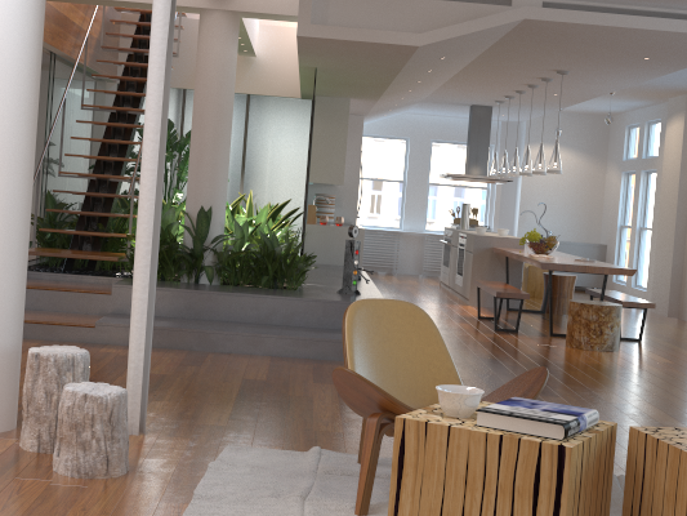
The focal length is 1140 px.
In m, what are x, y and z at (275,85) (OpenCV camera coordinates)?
(-0.80, -2.03, 13.43)

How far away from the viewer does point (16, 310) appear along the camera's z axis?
5139mm

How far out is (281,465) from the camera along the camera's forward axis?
4899 mm

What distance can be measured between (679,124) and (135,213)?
7.03 m

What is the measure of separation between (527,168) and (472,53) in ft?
9.09

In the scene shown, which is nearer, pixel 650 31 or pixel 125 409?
pixel 125 409

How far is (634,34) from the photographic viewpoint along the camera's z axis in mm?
8390

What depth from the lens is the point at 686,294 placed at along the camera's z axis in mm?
13556

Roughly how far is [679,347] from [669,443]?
758cm

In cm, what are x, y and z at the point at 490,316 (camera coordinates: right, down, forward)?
(157, 62, 1220)

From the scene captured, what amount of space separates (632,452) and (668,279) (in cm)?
1076

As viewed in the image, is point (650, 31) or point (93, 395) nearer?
point (93, 395)

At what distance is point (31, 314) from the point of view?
8.38 m

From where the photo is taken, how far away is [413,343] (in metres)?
4.89

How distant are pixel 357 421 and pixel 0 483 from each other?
7.09 ft

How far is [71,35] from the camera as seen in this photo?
1075 cm

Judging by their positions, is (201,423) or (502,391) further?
(201,423)

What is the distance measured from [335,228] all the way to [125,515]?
9068 millimetres

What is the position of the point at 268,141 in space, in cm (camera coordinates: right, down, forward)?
(-89, -139, 1356)

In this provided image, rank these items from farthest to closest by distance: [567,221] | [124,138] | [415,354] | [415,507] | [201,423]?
[567,221], [124,138], [201,423], [415,354], [415,507]

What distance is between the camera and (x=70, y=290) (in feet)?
28.2

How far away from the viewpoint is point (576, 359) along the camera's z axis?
9.20 metres

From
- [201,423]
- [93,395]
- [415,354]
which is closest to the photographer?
[93,395]
